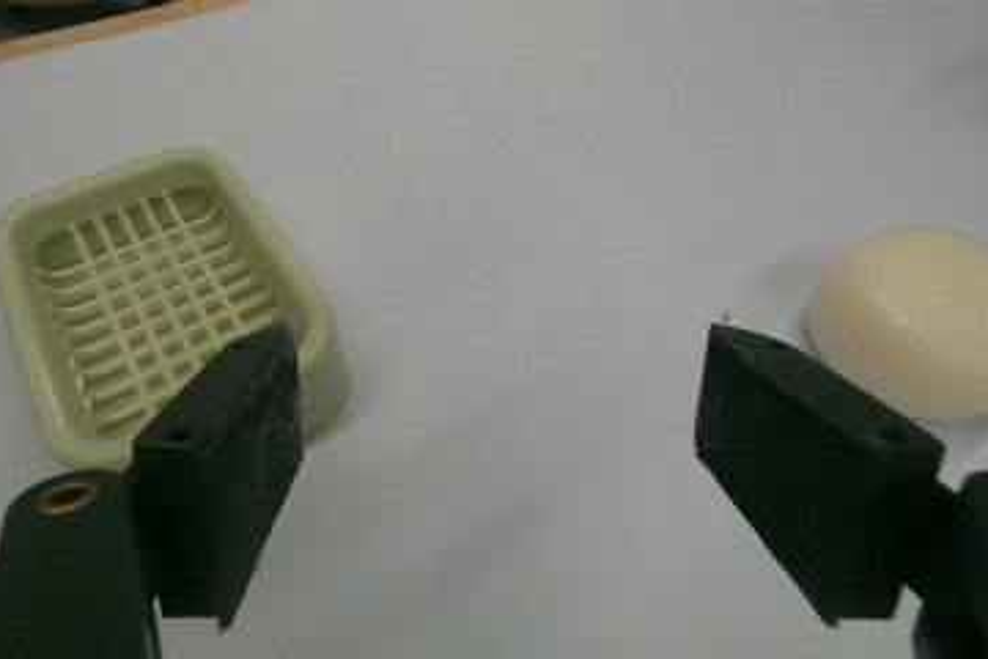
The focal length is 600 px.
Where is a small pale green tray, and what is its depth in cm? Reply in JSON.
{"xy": [146, 267], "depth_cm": 21.1}
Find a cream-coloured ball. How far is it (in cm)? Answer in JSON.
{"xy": [915, 300], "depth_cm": 18.6}
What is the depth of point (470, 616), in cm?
15.9
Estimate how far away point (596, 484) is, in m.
0.18
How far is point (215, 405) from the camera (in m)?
0.07
